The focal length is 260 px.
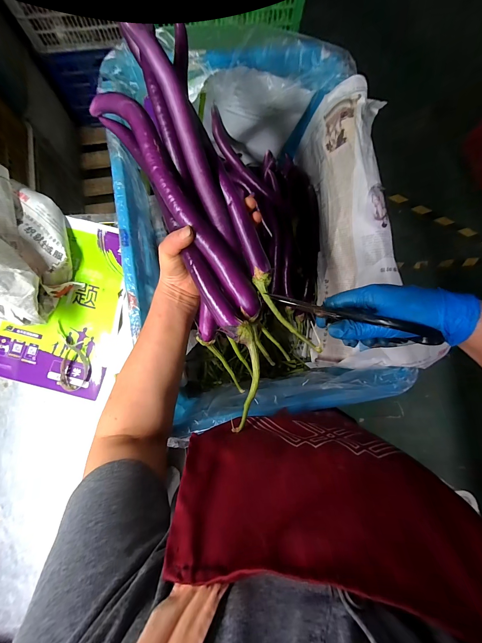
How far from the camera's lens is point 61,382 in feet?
1.476

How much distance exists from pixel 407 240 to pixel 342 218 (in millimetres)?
1199

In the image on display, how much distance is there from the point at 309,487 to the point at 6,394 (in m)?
0.528

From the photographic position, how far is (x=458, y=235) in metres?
1.379

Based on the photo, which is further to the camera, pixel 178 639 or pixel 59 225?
pixel 59 225

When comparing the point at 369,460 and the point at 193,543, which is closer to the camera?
the point at 193,543

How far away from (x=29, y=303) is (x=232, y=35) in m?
0.541

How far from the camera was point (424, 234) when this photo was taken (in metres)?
1.369

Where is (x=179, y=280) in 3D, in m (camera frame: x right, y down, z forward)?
(-0.079, -0.053, 0.332)

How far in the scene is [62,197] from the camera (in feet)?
3.250

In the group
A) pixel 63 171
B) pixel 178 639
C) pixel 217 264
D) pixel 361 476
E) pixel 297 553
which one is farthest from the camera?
pixel 63 171

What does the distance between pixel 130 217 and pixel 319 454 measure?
0.409 meters

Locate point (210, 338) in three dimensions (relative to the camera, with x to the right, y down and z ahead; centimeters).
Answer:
(-4.0, 2.1, 33.3)

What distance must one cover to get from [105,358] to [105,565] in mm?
347

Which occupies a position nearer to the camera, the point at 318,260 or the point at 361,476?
the point at 361,476

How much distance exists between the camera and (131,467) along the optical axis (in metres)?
0.249

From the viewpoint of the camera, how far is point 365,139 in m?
0.429

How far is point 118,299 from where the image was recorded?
46.6 cm

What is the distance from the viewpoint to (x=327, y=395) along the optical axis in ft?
1.249

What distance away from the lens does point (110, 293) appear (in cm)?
46.7

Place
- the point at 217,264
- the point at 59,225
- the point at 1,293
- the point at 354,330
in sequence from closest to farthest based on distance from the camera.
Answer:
the point at 354,330 → the point at 217,264 → the point at 1,293 → the point at 59,225

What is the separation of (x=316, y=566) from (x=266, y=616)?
3.7cm

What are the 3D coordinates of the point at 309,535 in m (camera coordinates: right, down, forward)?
(0.044, 0.138, 0.167)
